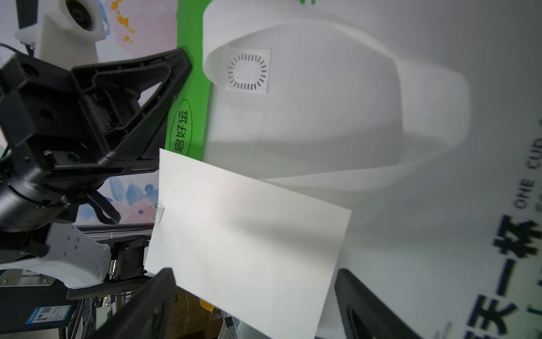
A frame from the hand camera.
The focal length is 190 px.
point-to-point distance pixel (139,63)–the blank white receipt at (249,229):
13.1 cm
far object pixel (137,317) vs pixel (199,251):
pixel (199,251)
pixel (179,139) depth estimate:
13.7 cm
